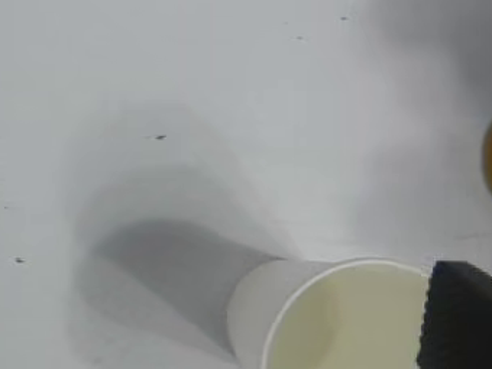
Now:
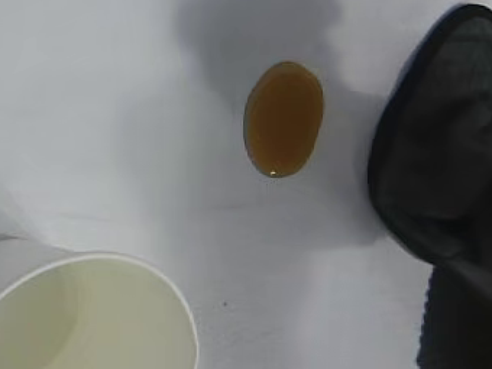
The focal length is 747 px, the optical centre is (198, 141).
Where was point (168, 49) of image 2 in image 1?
[407, 94]
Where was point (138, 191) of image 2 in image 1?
[385, 220]
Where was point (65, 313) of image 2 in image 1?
[327, 325]
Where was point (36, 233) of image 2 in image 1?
[301, 255]
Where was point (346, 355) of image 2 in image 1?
out of view
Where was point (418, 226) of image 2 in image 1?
out of view
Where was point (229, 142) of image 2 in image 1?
[467, 175]
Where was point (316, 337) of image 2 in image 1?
out of view
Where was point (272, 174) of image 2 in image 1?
out of view
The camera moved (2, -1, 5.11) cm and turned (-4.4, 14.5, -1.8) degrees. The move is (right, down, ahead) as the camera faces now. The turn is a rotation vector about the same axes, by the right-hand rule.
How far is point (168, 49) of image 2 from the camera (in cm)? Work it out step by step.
Same point in image 1: (407, 94)
Lens distortion: small
Corrected for the turn = (407, 94) rotated by (4.4, -14.5, 1.8) degrees = (216, 42)
Shift in x = 216 - 168 = 48 px
Pixels from centre = 216 - 198 = 18 px
Depth = (focal length · move right - pixels from centre · move ahead) / shift = (747 · 2 - 18 · 5.11) / 48 = (1494 - 91.98) / 48 = 1402.02 / 48 = 29.2 cm
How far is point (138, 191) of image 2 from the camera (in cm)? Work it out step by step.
Same point in image 1: (385, 220)
Lens distortion: small
Corrected for the turn = (385, 220) rotated by (4.4, -14.5, 1.8) degrees = (190, 163)
Shift in x = 190 - 138 = 52 px
Pixels from centre = 190 - 198 = -8 px
Depth = (focal length · move right - pixels from centre · move ahead) / shift = (747 · 2 - (-8) · 5.11) / 52 = (1494 - (-40.88)) / 52 = 1534.88 / 52 = 29.5 cm
